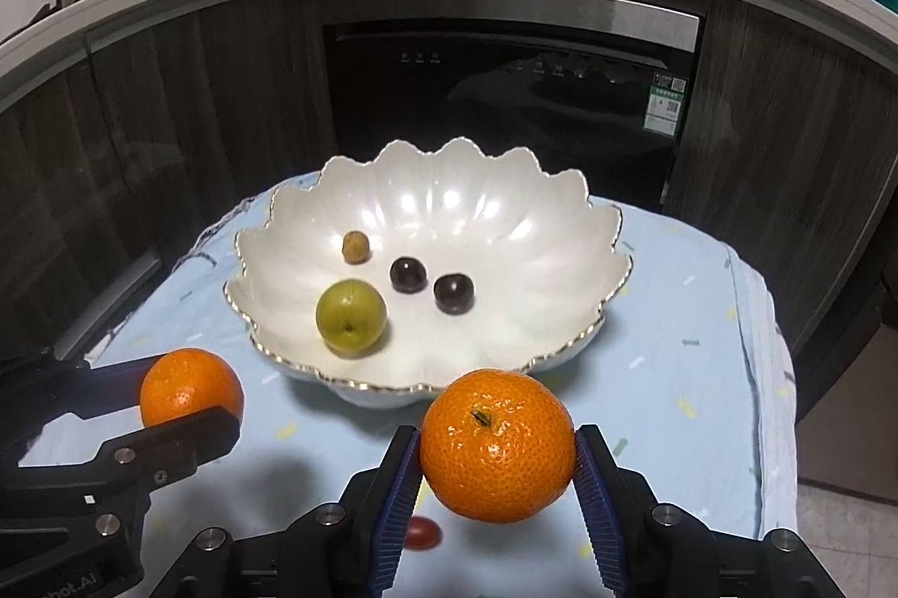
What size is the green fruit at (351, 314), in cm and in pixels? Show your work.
Actual span ≈ 5.1 cm
Opposite edges: (351, 279), (351, 357)
Apparent span = 357 − 279 = 78 px
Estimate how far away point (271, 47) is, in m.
0.505
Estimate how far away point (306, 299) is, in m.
0.299
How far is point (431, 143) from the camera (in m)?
0.638
